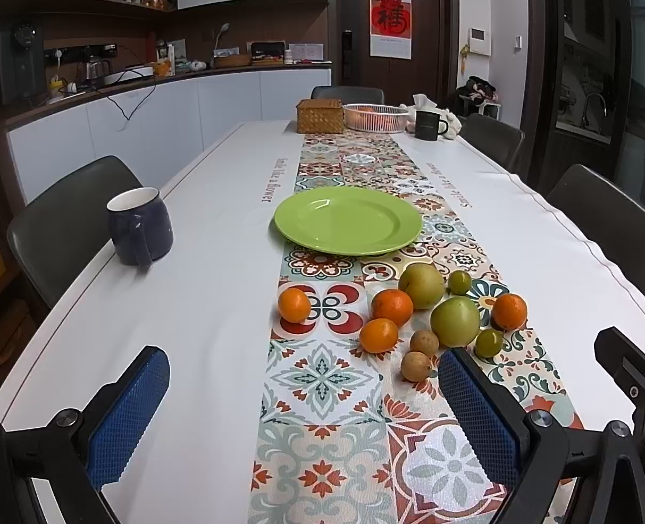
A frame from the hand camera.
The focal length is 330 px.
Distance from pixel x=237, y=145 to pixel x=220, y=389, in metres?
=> 0.841 metres
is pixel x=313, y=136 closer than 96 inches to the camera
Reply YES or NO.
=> YES
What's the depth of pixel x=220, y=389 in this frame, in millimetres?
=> 255 millimetres
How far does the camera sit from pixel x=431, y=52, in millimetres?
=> 2119 millimetres
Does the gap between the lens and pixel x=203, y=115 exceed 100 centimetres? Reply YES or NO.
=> YES
